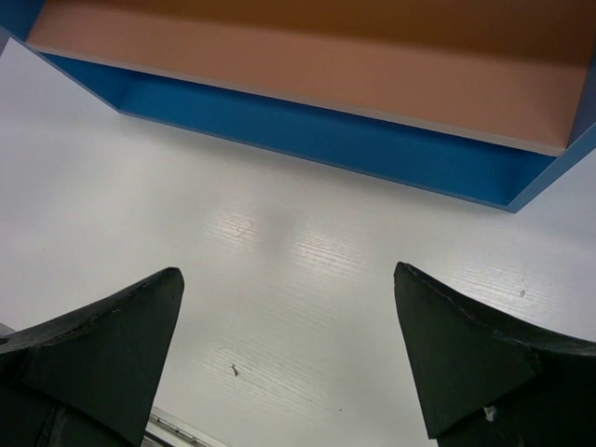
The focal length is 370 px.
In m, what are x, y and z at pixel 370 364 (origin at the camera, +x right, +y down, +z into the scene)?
(0.068, 0.133, 0.352)

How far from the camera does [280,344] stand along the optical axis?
37.9cm

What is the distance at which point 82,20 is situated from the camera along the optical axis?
35.2cm

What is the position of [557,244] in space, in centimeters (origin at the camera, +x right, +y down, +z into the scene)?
(23.6, 1.7, 33.3)

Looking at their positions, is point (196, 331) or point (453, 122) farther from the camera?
point (196, 331)

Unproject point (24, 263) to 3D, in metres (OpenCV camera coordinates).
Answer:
(-0.367, 0.049, 0.485)

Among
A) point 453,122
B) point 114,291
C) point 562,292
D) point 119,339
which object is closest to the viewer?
point 119,339

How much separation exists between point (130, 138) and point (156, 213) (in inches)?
4.67

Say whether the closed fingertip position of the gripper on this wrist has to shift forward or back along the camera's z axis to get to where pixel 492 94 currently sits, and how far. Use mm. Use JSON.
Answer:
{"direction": "forward", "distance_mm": 88}

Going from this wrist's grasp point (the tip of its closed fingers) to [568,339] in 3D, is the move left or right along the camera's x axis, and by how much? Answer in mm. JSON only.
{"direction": "right", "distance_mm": 59}

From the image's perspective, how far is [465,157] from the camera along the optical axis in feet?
1.185

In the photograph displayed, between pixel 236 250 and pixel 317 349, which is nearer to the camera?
pixel 317 349

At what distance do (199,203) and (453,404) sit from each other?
38.9 centimetres

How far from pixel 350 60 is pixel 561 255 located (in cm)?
25.7

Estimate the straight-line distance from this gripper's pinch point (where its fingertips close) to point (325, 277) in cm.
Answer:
23.8

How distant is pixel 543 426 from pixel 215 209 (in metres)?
0.400

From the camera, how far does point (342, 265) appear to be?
0.380 meters

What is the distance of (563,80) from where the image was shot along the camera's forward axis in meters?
0.227

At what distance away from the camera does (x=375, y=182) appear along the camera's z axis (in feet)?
1.281

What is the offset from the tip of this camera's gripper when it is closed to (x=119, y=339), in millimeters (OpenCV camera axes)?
(-43, 11, -51)

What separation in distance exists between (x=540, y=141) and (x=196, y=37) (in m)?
0.273

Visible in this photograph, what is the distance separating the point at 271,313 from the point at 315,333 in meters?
0.051

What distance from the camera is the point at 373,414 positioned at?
342mm

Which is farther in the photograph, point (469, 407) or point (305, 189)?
point (305, 189)

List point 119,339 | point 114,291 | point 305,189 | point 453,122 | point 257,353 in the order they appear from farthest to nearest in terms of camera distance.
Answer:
point 114,291 → point 305,189 → point 257,353 → point 453,122 → point 119,339

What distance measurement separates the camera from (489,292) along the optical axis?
1.112 ft

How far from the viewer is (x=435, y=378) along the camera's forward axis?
4.06 inches
